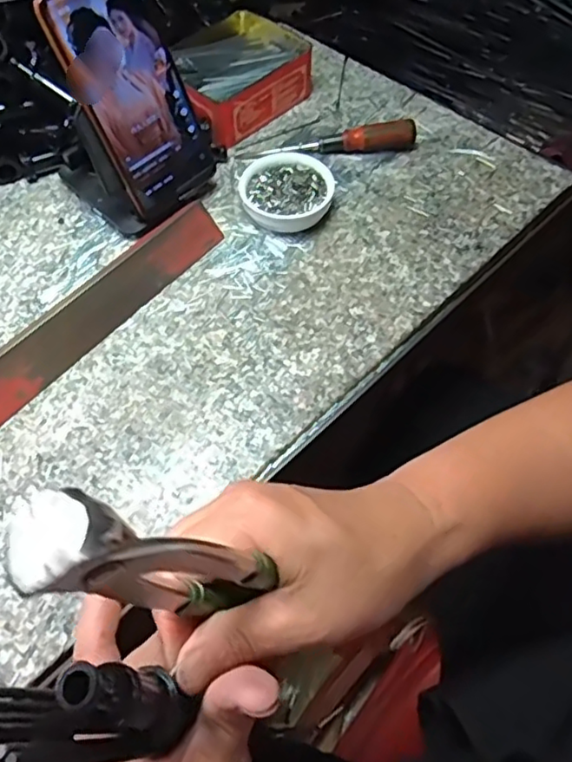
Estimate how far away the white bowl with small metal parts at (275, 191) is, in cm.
47.6
